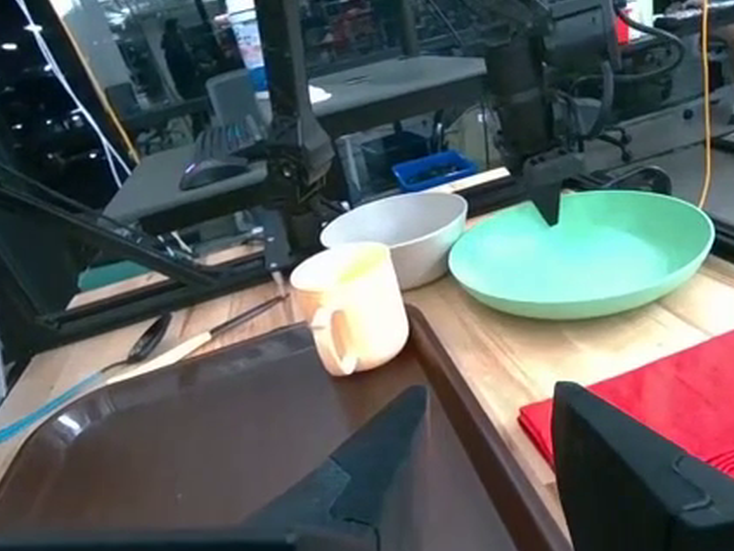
Left or right: where is the beige cup @ (x=364, y=314) relative to the jaws?
(a) right
(b) left
(b)
Would the beige cup @ (x=364, y=314) remain out ahead of the end effector after it moves 200 mm forward?
(a) Yes
(b) No
(a)
